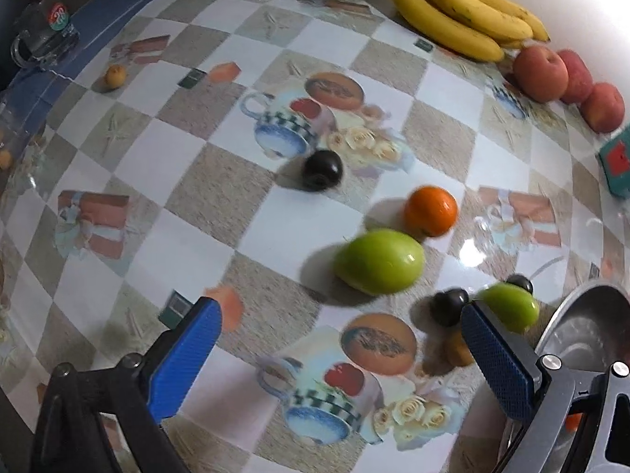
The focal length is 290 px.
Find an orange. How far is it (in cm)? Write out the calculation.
Location: (431, 209)
Edge pixels: (426, 236), (435, 186)
Size in the image = sqrt((435 - 426)**2 + (236 - 186)**2) = 51 px
Actual size ~ 3.2 cm
Depth = focal length * actual size / size in the image = 290 * 3.2 / 51 = 18.2 cm
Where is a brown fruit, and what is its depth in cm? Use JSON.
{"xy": [540, 72], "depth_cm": 23.8}
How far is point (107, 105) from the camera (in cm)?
20.5
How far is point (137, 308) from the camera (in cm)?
15.6
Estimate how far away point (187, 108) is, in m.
0.212
